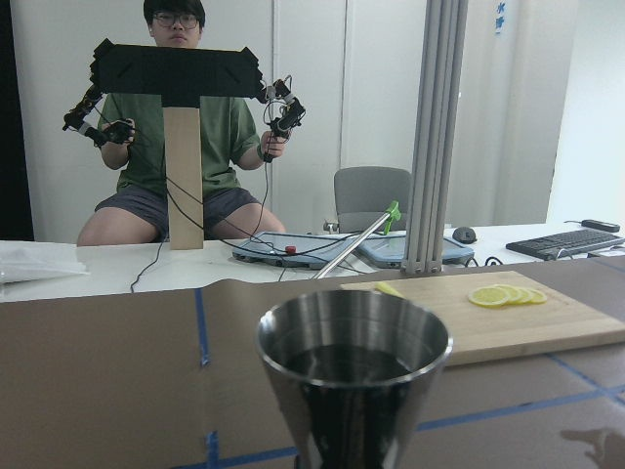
<question>Estimate how far from the lens the seated person located at (223, 147) is. I need it in cm. Use a full sentence.</question>
<answer>The distance from the camera to the seated person located at (223, 147) is 176.8 centimetres.</answer>
<question>Estimate how far from the lens the spot at pixel (134, 215) is. I need it in cm. Use a full sentence.</question>
<answer>The distance from the camera to the spot at pixel (134, 215) is 145.1 centimetres.</answer>
<question>Estimate how far from the lens the spot at pixel (432, 209) is. I need it in cm. Use a full sentence.</question>
<answer>The distance from the camera to the spot at pixel (432, 209) is 78.9 centimetres.</answer>
<question>Estimate how far from the lens the spot at pixel (225, 223) is. I need it in cm. Use a full sentence.</question>
<answer>The distance from the camera to the spot at pixel (225, 223) is 155.9 centimetres.</answer>
<question>Estimate how far from the lens the spot at pixel (43, 401) is. I need it in cm. Use a full sentence.</question>
<answer>The distance from the camera to the spot at pixel (43, 401) is 43.4 centimetres.</answer>
<question>Estimate how far from the lens the spot at pixel (585, 265) is. I need it in cm. Use a full sentence.</question>
<answer>The distance from the camera to the spot at pixel (585, 265) is 97.0 centimetres.</answer>
<question>Can you tell how far the spot at pixel (81, 260) is from the camera (cm)? Use a full sentence.</question>
<answer>The distance between the camera and the spot at pixel (81, 260) comes out to 116.9 centimetres.</answer>
<question>Tell me the distance from the viewpoint to the spot at pixel (35, 308). I need it in cm. Use a full sentence.</question>
<answer>The scene depth at the spot at pixel (35, 308) is 63.4 centimetres.</answer>
